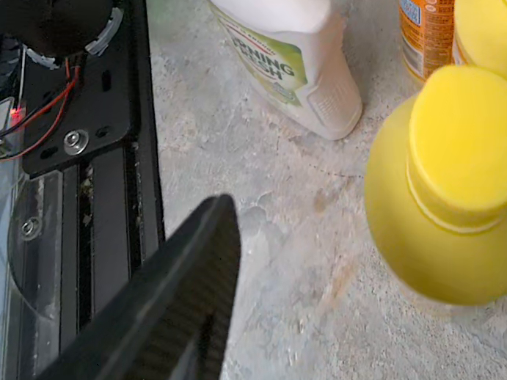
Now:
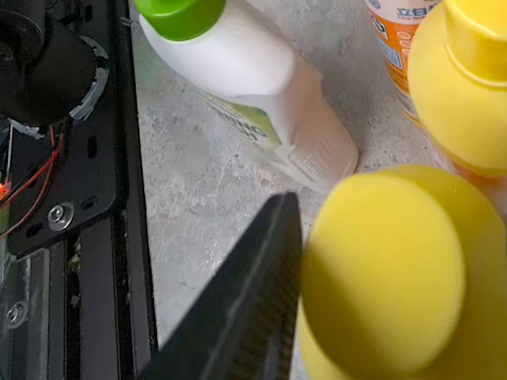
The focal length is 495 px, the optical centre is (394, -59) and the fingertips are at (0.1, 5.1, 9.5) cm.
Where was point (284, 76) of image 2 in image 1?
[322, 18]
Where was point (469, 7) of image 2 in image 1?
out of view
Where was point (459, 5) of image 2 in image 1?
out of view
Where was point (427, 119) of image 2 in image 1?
[471, 52]
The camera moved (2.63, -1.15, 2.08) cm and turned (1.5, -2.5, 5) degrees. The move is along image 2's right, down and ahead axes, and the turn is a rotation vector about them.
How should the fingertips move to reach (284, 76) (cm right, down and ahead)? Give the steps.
Match in image 1: (322, 18)
Lens distortion: small
Corrected for the turn = (322, 18) rotated by (-1.5, 2.5, -5) degrees = (351, 36)
Shift in x = 351 − 284 = 67 px
Pixels from centre = 351 − 394 = -43 px
Depth = (focal length × move right − pixels from centre × move ahead) / shift = (495 × 2.63 − (-43) × 2.08) / 67 = (1301.85 − (-89.44)) / 67 = 1391.29 / 67 = 20.8 cm
Right of the camera ≈ -4.6 cm
Down from the camera ≈ 5.3 cm
From the fingertips = (right, down, depth) − fingertips = (-4.6, 5.3, 20.8) − (0.1, 5.1, 9.5) = (-4.7, 0.2, 11.3) cm
Between the fingers? no
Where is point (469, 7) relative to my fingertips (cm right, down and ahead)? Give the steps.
Match in image 1: out of view, so can't triangulate
Depth by eye ≈ 10.8 cm
Right of the camera = (x − centre x) × depth / focal length = (469 − 394) × 10.8 / 495 = 1.6 cm
Down from the camera = (y − centre y) × depth / focal length = (7 − (-59)) × 10.8 / 495 = 1.4 cm
From the fingertips = (right, down, depth) − fingertips = (1.6, 1.4, 10.8) − (0.1, 5.1, 9.5) = (1.5, -3.7, 1.3) cm
Between the fingers? no
